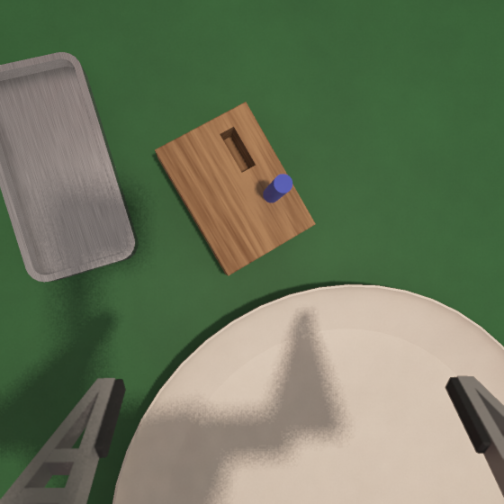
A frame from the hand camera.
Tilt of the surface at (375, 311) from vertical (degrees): 64
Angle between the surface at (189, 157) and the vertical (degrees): 90
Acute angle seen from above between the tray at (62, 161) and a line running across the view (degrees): 73
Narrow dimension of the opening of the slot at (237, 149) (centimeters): 0.9
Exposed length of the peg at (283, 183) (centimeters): 3.0
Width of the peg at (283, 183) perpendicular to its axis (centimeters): 0.9
